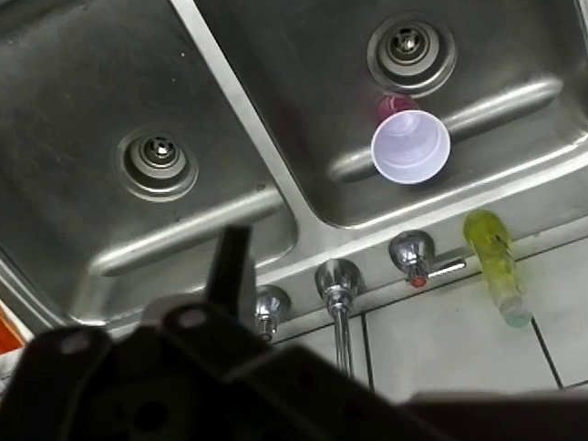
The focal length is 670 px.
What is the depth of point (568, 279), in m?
0.807
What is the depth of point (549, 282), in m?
0.816
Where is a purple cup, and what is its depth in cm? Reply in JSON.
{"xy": [410, 146], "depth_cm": 80.0}
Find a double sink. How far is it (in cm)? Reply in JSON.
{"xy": [211, 45], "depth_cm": 68.7}
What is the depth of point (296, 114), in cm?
86.1
